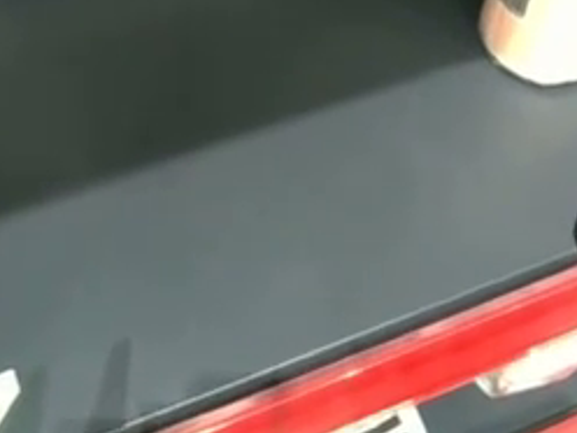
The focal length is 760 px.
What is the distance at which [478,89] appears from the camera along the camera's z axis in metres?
0.451

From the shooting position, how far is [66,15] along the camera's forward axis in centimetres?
48.2

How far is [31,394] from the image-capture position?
33.9 centimetres

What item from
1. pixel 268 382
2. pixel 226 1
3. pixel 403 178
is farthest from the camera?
pixel 226 1

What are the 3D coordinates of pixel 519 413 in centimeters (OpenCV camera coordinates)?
(23.2, 20.1, 77.7)

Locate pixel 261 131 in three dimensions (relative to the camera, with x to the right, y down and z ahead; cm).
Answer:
(-1.7, -4.7, 43.0)

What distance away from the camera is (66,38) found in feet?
1.546

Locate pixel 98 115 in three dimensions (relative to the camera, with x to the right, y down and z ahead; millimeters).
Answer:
(-113, -59, 435)

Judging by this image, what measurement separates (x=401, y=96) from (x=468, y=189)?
0.240ft

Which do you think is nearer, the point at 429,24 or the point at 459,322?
the point at 459,322

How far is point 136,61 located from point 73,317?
0.575ft

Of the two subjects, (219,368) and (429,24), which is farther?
(429,24)

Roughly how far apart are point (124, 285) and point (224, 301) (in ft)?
0.169

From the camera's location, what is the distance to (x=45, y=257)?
0.380m

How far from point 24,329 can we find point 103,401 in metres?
0.057

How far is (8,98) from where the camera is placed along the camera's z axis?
44.2 centimetres

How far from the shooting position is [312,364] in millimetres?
354

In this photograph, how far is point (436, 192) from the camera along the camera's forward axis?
0.410m

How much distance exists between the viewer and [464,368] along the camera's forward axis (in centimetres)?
39.5

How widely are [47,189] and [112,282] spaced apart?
7.2cm

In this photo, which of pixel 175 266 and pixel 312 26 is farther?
pixel 312 26

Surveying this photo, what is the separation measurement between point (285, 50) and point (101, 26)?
0.119 metres

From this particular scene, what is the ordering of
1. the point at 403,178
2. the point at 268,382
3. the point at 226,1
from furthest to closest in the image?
the point at 226,1 > the point at 403,178 > the point at 268,382
